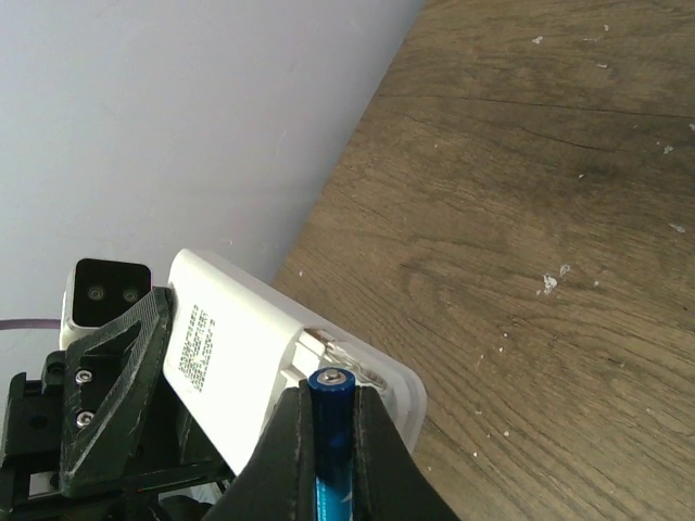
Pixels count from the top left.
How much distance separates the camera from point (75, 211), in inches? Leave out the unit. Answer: 19.6
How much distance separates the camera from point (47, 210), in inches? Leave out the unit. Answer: 19.0
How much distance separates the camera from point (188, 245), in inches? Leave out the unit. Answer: 23.2
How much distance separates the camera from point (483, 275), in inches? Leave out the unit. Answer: 14.4
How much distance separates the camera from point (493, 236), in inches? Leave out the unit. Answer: 14.6
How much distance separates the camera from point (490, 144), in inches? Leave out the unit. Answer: 16.0
